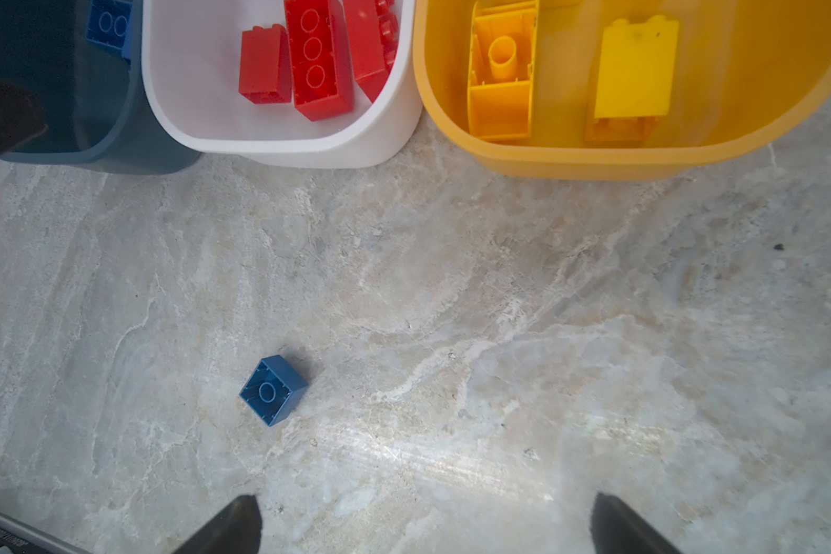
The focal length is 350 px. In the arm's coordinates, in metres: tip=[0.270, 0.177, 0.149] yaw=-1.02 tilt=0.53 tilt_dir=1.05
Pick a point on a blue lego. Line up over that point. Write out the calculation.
Blue lego: at (275, 386)
Going straight down, the gripper lands at: (482, 395)
Error right in the image ~ -0.137 m
Error up in the image ~ 0.002 m
Image right, in the arm's axes = (cos(yaw), sin(yaw)) = (cos(-1.02), sin(-1.02)) = (0.523, -0.852)
Image up, in the arm's axes = (-sin(yaw), cos(yaw)) = (0.852, 0.523)
Move = error right * image right + error up * image up = -0.137 * (0.523, -0.852) + 0.002 * (0.852, 0.523) = (-0.070, 0.118) m
New position = tip + move = (0.270, 0.177) + (-0.070, 0.118) = (0.200, 0.295) m
Length of the move = sqrt((-0.070)**2 + 0.118**2) = 0.137 m
Lined up before moving (within 0.02 m)? 0.137 >= 0.02, so no
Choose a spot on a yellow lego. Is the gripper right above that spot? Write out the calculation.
Yellow lego: at (503, 27)
Going straight down, the gripper lands at: (482, 395)
Error right in the image ~ 0.016 m
Error up in the image ~ 0.180 m
Image right, in the arm's axes = (cos(yaw), sin(yaw)) = (cos(-1.02), sin(-1.02)) = (0.523, -0.852)
Image up, in the arm's axes = (-sin(yaw), cos(yaw)) = (0.852, 0.523)
Move = error right * image right + error up * image up = 0.016 * (0.523, -0.852) + 0.180 * (0.852, 0.523) = (0.162, 0.081) m
New position = tip + move = (0.270, 0.177) + (0.162, 0.081) = (0.432, 0.258) m
Length of the move = sqrt(0.162**2 + 0.081**2) = 0.181 m
Lined up (within 0.02 m)? 0.181 >= 0.02, so no
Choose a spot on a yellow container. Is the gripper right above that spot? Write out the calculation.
Yellow container: at (766, 53)
Going straight down, the gripper lands at: (482, 395)
Error right in the image ~ 0.131 m
Error up in the image ~ 0.159 m
Image right, in the arm's axes = (cos(yaw), sin(yaw)) = (cos(-1.02), sin(-1.02)) = (0.523, -0.852)
Image up, in the arm's axes = (-sin(yaw), cos(yaw)) = (0.852, 0.523)
Move = error right * image right + error up * image up = 0.131 * (0.523, -0.852) + 0.159 * (0.852, 0.523) = (0.204, -0.028) m
New position = tip + move = (0.270, 0.177) + (0.204, -0.028) = (0.474, 0.149) m
Length of the move = sqrt(0.204**2 + (-0.028)**2) = 0.206 m
Lined up (within 0.02 m)? 0.206 >= 0.02, so no
